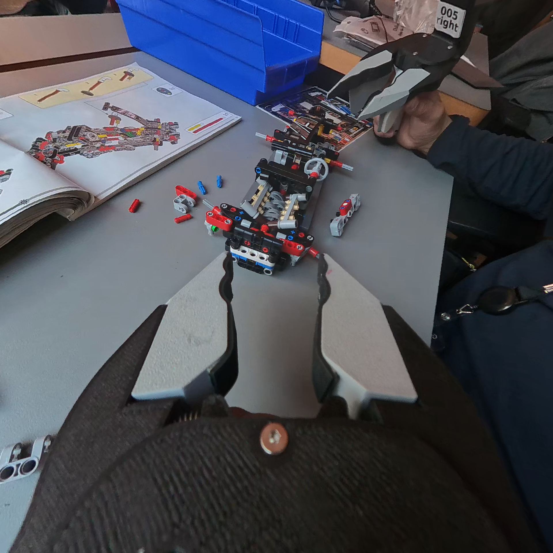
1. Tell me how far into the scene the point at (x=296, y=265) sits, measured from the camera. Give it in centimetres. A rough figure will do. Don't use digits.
Twenty-two centimetres.
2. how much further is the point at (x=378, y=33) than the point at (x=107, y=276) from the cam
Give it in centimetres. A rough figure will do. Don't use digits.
Twenty-eight centimetres.
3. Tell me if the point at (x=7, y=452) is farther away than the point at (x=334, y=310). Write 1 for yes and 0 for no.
1
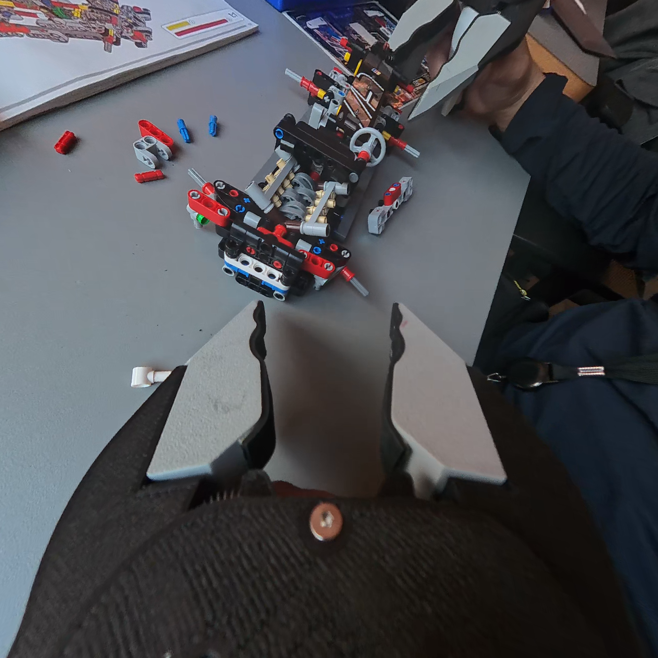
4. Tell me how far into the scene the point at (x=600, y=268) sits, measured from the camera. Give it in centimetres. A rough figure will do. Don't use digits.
Thirty-eight centimetres.
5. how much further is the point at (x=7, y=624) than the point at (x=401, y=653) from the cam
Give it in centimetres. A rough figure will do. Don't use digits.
Six centimetres.
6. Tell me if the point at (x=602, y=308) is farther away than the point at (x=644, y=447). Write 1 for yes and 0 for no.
1
